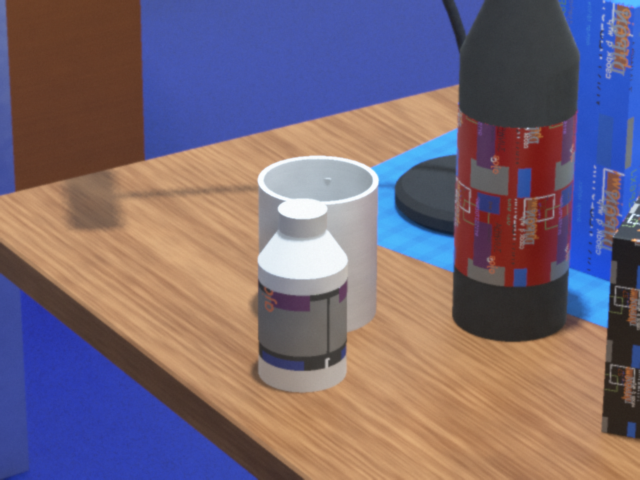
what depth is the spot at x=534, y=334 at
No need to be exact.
1.6 meters
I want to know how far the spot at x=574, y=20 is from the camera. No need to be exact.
1.7 meters
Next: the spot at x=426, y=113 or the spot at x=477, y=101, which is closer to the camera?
the spot at x=477, y=101
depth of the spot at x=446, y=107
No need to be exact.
2.0 meters
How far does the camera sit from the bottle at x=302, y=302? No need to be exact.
1.5 meters
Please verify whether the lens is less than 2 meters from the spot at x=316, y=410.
yep
